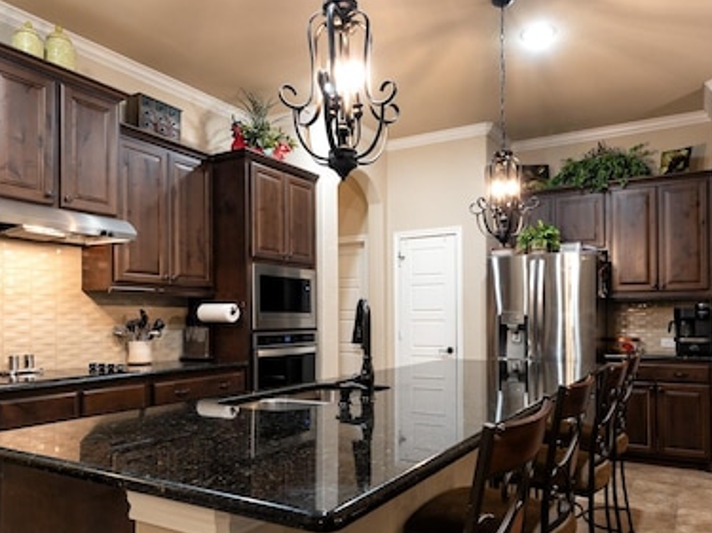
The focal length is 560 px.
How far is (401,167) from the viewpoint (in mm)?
5930

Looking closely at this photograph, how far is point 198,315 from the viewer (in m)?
4.12

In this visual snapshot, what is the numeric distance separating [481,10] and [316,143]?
1.93m

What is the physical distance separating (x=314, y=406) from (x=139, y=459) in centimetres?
79

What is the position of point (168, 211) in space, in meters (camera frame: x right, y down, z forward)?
(-1.28, -0.36, 3.98)

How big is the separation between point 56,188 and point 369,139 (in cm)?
305

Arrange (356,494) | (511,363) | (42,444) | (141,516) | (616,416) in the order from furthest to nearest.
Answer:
1. (511,363)
2. (616,416)
3. (42,444)
4. (141,516)
5. (356,494)

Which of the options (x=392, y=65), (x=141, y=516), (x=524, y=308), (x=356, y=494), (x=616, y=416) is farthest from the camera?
(x=524, y=308)

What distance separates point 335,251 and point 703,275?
3.16m

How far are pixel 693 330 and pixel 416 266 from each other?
260 cm

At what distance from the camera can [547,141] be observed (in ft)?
18.9

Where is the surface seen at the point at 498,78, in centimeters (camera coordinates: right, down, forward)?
(110, -142, 436)

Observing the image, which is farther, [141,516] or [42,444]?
[42,444]

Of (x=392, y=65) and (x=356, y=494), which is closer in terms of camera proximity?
(x=356, y=494)

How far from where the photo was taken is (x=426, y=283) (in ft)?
18.7

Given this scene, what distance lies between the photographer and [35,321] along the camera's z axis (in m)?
3.45

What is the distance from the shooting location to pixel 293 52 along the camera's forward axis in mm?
3997

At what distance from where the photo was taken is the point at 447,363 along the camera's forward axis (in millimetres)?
3384

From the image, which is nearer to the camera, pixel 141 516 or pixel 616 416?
pixel 141 516

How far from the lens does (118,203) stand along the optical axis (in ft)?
11.9

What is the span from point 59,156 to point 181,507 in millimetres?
2789

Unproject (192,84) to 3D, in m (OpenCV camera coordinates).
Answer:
(-1.24, -1.38, 4.50)

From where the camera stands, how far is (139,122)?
12.8ft
